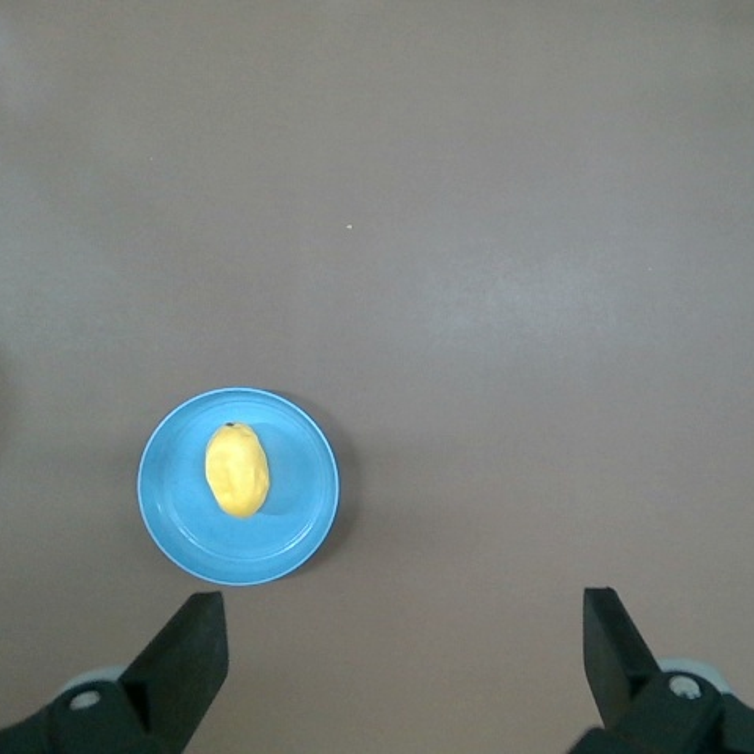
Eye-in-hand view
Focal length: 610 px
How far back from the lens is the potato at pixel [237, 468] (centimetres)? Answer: Around 56 centimetres.
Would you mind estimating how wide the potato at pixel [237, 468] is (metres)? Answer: Something like 0.06 metres.
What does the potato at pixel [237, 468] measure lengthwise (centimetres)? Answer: around 9 centimetres
